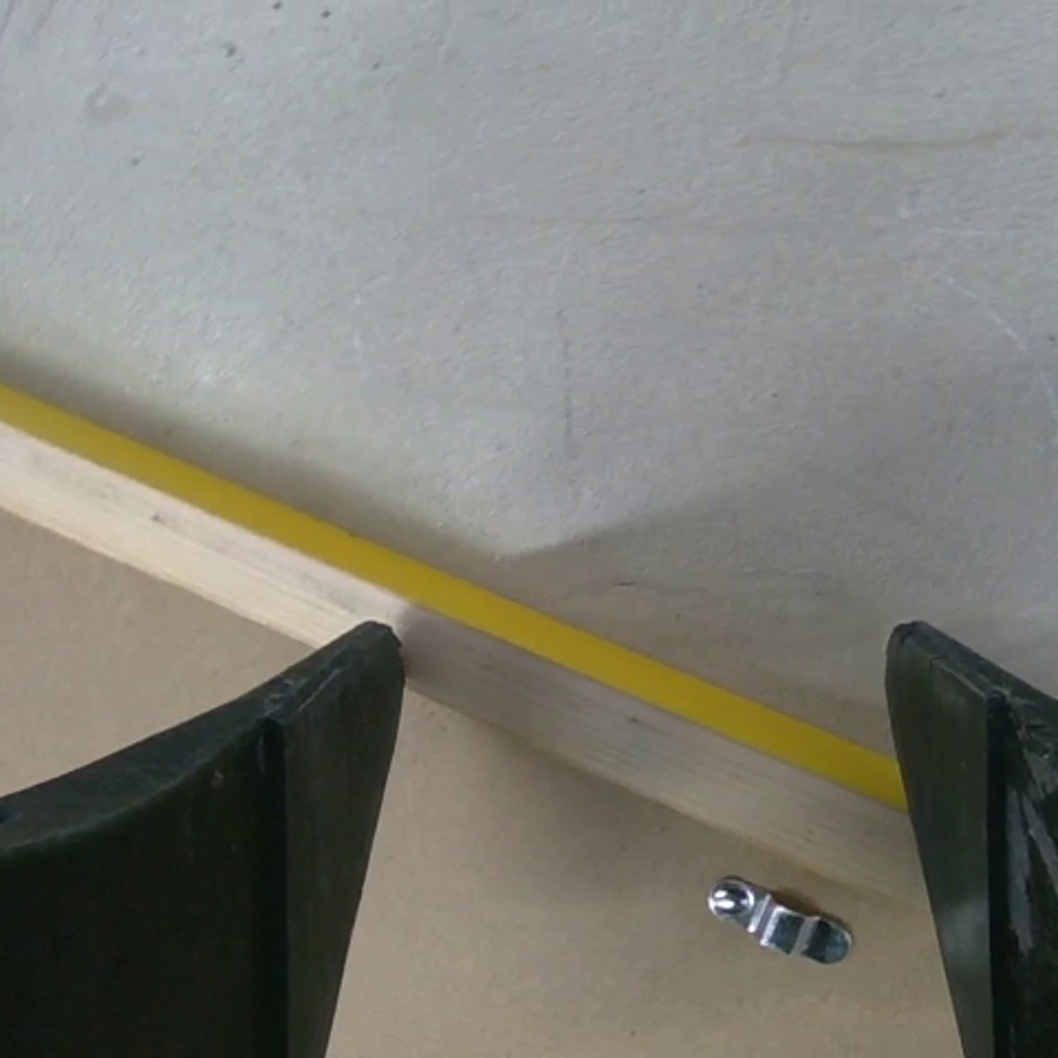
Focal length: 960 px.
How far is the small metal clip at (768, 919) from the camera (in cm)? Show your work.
True span ≈ 2.4 cm
Endpoints: (711, 894), (846, 954)
Span in the image = √((846 − 711)² + (954 − 894)²) = 148 px
Depth = focal length × true span / span in the image = 960 × 2.4 / 148 = 15.6 cm
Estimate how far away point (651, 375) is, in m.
0.159
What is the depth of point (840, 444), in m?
0.154
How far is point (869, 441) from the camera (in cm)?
15.3
